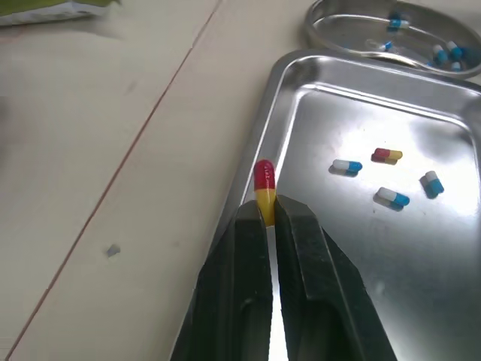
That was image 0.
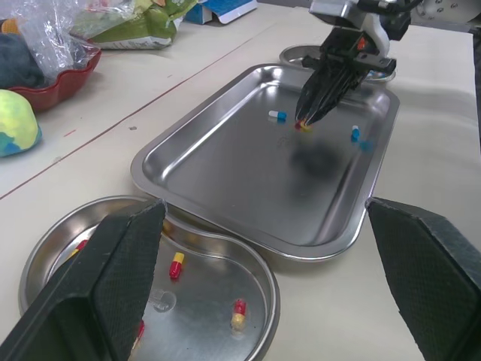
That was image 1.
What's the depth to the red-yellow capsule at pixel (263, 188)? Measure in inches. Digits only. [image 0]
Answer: 3.9
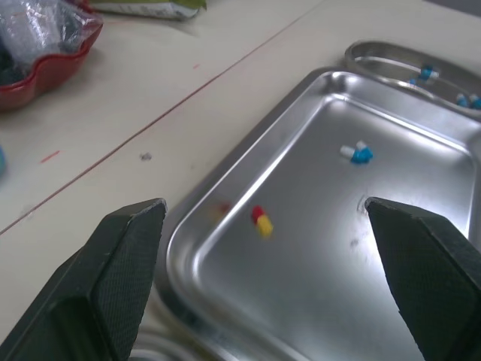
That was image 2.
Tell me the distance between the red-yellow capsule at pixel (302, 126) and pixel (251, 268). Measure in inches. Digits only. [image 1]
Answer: 7.5
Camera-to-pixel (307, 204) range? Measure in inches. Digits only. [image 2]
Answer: 8.9
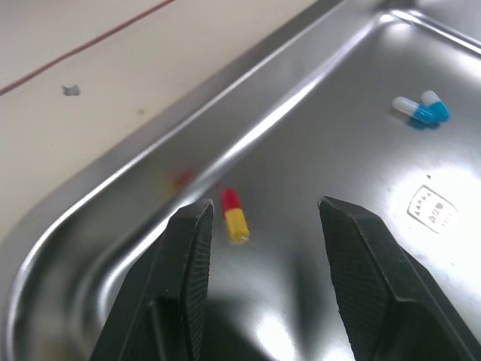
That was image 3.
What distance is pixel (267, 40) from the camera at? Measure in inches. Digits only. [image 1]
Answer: 23.0
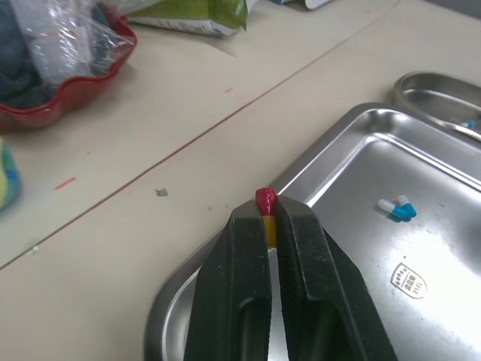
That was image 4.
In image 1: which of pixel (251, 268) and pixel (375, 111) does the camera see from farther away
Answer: pixel (375, 111)
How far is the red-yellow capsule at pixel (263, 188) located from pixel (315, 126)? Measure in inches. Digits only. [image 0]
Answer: 6.5
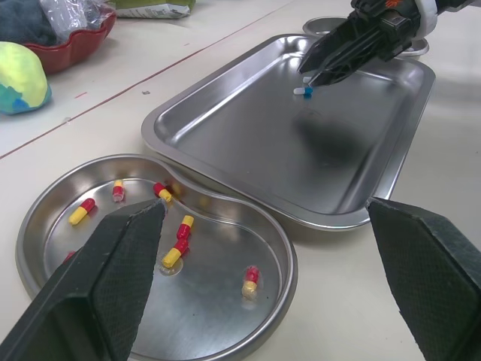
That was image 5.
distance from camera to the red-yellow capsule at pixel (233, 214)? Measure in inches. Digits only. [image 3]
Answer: 4.7
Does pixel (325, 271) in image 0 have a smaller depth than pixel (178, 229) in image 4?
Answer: yes
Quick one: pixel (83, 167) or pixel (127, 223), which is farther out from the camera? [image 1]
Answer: pixel (83, 167)
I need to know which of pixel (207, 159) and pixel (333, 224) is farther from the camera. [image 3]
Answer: pixel (207, 159)
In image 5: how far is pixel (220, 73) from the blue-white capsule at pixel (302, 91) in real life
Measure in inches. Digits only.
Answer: 3.8
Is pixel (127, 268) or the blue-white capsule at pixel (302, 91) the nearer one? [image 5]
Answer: pixel (127, 268)
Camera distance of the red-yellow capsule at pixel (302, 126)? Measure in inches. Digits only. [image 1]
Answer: 13.3
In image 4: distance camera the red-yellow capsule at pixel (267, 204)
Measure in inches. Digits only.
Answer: 3.8
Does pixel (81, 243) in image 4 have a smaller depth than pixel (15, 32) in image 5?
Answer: yes
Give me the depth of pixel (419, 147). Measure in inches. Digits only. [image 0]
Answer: 9.6
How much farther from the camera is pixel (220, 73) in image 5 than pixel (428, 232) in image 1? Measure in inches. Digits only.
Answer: 10.1
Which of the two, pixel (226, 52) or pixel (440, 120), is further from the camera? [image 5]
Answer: pixel (226, 52)
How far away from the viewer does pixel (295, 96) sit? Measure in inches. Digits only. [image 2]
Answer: 11.0
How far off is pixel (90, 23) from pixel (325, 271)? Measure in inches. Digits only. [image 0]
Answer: 14.1
